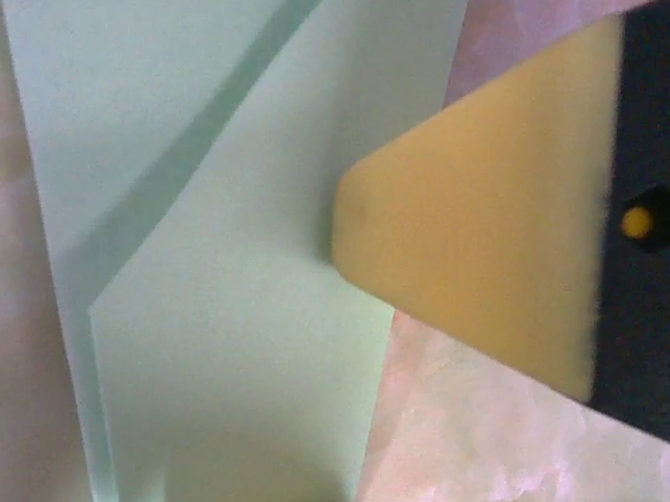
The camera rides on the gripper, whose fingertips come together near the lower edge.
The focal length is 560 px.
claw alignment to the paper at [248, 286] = Left 14 mm, up 41 mm
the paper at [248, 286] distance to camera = 75 mm
